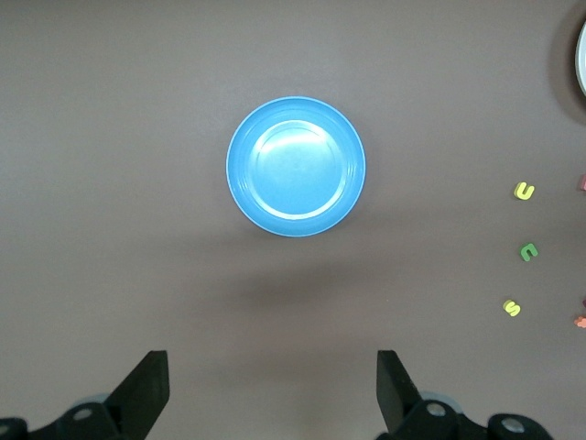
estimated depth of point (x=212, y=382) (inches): 23.1
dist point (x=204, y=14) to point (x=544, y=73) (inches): 19.4
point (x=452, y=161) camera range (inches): 20.9
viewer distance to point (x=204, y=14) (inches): 19.1
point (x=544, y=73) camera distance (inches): 20.1
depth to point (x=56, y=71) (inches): 19.4
